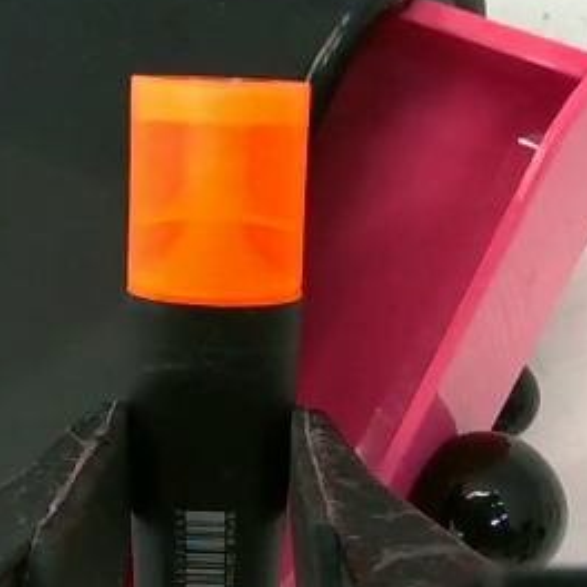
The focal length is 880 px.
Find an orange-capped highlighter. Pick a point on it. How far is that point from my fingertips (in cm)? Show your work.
Where the fingertips would meet: at (212, 429), depth ≈ 14.9 cm
Orange-capped highlighter: at (219, 143), depth ≈ 12.3 cm
Ahead = object depth - fingertip depth = 12.3 - 14.9 = -2.6 cm
Right of the fingertips ≈ 0.2 cm
Down from the fingertips ≈ -4.3 cm
Distance = √(ahead² + right² + down²) = √((-2.6)² + 0.2² + (-4.3)²) = 5.0 cm
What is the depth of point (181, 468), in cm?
13.5
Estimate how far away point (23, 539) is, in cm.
8.9
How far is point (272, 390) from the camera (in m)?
0.134
